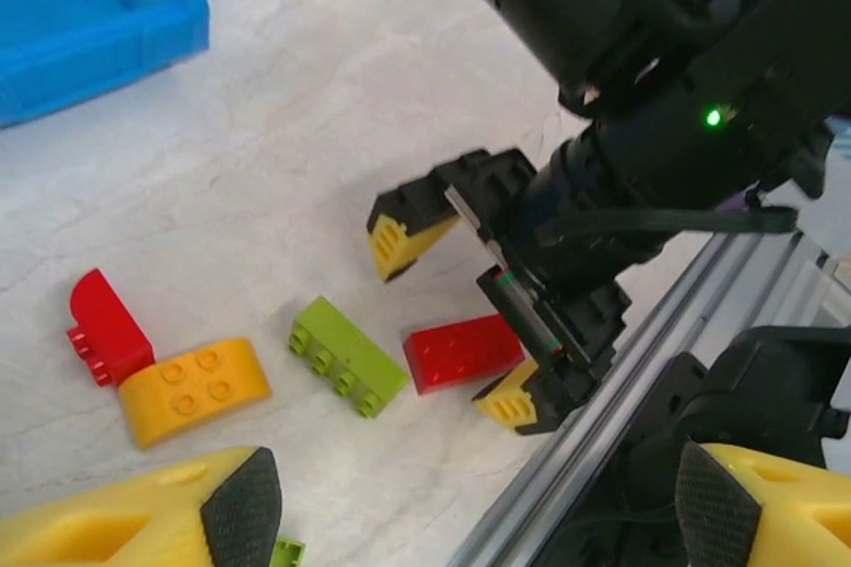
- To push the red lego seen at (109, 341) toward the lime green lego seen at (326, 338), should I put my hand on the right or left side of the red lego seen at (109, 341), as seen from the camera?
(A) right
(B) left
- B
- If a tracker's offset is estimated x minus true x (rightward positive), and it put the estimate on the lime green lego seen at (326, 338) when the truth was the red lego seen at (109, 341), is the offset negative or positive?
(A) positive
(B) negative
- A
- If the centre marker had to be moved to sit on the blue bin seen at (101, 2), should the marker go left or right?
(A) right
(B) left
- B
